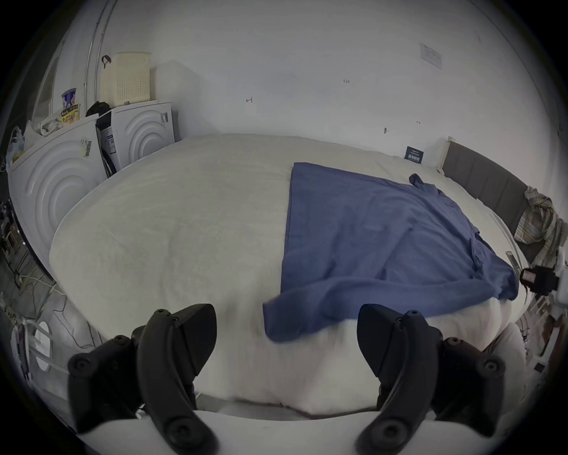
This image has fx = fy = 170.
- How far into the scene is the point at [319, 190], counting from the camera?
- Approximately 14.7 inches
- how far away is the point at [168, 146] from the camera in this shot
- Approximately 29.5 inches
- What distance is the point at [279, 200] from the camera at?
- Approximately 13.1 inches
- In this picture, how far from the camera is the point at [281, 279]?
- Approximately 7.8 inches
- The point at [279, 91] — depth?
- Approximately 34.8 inches
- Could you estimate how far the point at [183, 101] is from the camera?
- Approximately 36.5 inches
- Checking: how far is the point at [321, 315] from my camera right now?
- Approximately 6.4 inches
